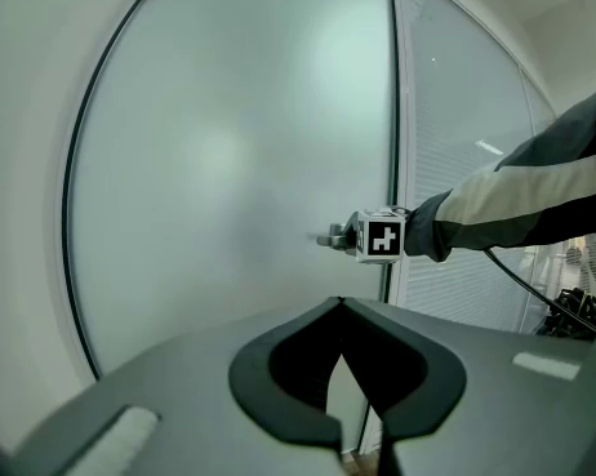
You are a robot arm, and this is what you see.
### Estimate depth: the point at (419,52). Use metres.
Approximately 0.385 metres.

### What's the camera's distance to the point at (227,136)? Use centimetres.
Approximately 39.5 centimetres.

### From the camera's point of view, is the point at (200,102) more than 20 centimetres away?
Yes.

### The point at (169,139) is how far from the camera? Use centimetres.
Approximately 37.7 centimetres.

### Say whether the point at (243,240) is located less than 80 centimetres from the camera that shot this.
Yes.

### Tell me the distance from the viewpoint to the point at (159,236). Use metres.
Approximately 0.407 metres.

